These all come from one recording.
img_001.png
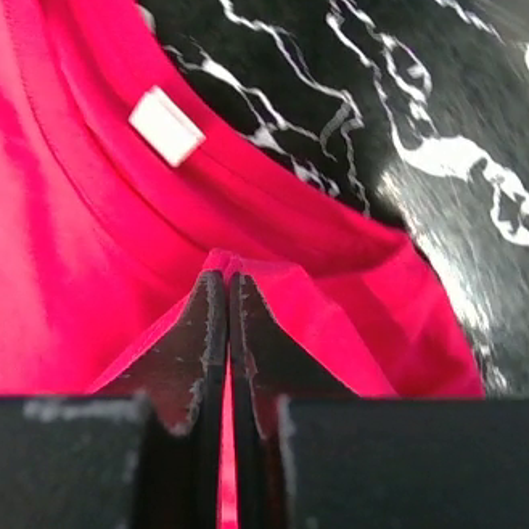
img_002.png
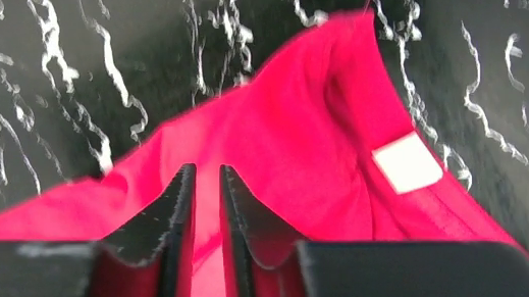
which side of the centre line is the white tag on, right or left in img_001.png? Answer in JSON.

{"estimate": "left"}

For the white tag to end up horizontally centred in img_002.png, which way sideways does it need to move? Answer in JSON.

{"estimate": "left"}

